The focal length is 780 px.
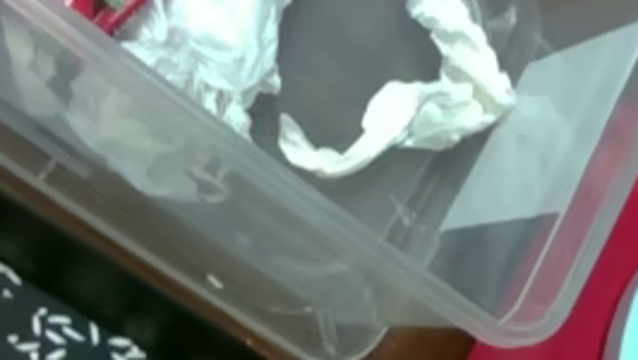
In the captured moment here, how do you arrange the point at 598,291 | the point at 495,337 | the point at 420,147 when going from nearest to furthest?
the point at 495,337
the point at 420,147
the point at 598,291

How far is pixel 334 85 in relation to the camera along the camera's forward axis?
0.293 meters

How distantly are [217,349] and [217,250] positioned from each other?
36 millimetres

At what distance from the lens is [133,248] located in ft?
0.827

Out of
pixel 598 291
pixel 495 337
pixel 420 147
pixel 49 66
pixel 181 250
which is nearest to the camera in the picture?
pixel 495 337

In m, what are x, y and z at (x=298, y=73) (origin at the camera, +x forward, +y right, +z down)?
(0.288, -0.006, -0.037)

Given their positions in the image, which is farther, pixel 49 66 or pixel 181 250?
pixel 181 250

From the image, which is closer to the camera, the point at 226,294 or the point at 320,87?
the point at 226,294

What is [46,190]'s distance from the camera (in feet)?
0.806

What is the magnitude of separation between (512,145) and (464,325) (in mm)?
112

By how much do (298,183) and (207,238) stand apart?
0.091m

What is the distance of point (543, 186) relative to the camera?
23.2 cm

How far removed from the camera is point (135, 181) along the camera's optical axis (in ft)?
0.799

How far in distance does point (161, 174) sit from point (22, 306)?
0.179 feet

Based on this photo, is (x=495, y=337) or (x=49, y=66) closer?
(x=495, y=337)

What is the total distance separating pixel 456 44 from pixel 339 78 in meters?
0.046

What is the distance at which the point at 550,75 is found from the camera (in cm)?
28.4

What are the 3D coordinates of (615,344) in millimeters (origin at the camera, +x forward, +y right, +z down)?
(318, 128, 71)

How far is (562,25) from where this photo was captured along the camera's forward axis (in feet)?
1.026

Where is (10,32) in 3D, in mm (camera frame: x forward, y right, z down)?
(222, -78, -37)

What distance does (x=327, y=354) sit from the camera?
270 millimetres

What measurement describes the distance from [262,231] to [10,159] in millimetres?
75

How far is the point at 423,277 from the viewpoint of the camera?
175 mm
